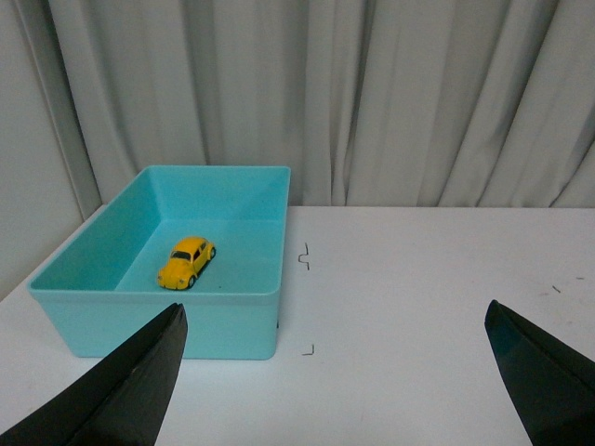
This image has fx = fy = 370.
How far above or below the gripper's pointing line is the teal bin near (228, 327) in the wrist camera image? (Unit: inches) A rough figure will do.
down 8 inches
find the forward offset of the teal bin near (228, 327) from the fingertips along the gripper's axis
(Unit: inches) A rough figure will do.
7 inches
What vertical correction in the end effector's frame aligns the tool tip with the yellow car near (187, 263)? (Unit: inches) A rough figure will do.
down 8 inches
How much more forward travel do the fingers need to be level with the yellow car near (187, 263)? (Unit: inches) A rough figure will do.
12 inches
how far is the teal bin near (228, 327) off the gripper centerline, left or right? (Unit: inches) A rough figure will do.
left 3 inches
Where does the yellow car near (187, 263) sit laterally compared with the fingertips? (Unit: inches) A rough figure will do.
left 6 inches
